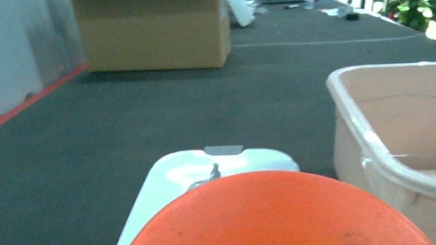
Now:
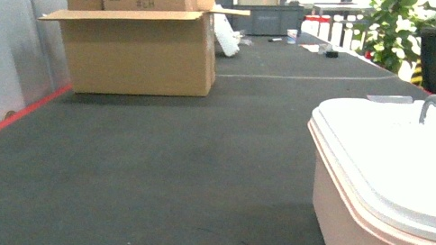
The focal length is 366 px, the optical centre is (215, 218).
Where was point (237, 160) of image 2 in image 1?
[255, 128]
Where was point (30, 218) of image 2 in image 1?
[54, 192]
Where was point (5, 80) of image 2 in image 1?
[23, 62]
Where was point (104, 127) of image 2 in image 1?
[121, 103]
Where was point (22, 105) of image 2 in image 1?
[40, 87]
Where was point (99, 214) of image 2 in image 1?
[120, 186]
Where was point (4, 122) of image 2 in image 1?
[23, 104]
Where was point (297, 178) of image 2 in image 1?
[318, 142]
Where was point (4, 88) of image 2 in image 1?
[22, 71]
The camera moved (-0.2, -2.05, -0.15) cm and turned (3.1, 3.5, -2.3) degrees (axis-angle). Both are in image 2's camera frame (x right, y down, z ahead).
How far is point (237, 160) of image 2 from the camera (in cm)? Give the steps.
Same point in image 1: (255, 128)
Lens distortion: small
Without the rotation = (255, 128) rotated by (-3.1, -3.5, 2.3) degrees = (235, 150)
Disparity in y = 150 − 160 = -10 px
Pixels from centre = 150 − 218 = -68 px
Depth = (focal length × move down − pixels from centre × move ahead) / disparity = (366 × (-2.05) − (-68) × (-0.15)) / (-10) = (-750.3 − 10.2) / (-10) = -760.5 / (-10) = 76.0 cm
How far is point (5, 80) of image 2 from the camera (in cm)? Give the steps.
Same point in image 1: (23, 62)
Lens distortion: small
Without the rotation = (23, 62) rotated by (-3.1, -3.5, 2.3) degrees = (4, 72)
Disparity in y = 72 − 80 = -8 px, too small to triangulate
Estimated depth ≈ 100.3 cm
